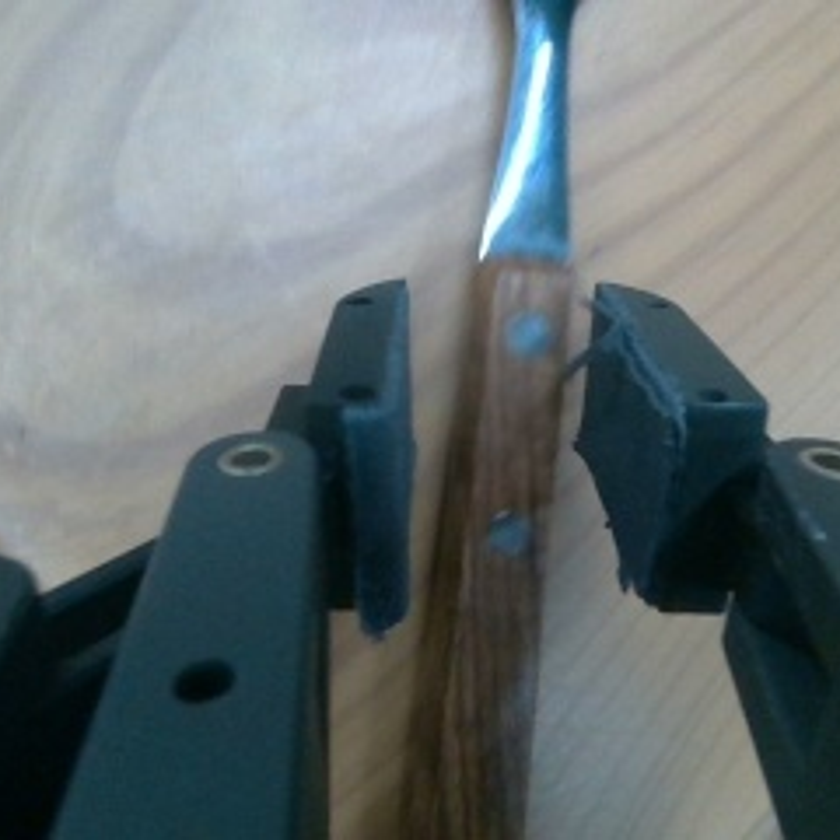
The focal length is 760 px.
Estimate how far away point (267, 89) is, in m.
0.107
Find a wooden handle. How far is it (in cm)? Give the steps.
Pixel: (467, 792)
Opposite edges: (437, 547), (541, 556)
Apparent span = √((541 − 437)² + (556 − 547)²) = 104 px
Physical span ≈ 1.5 cm
Distance = focal length × physical span / apparent span = 760 × 1.5 / 104 = 11.0 cm
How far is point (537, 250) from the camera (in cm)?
11.0
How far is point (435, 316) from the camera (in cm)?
11.2
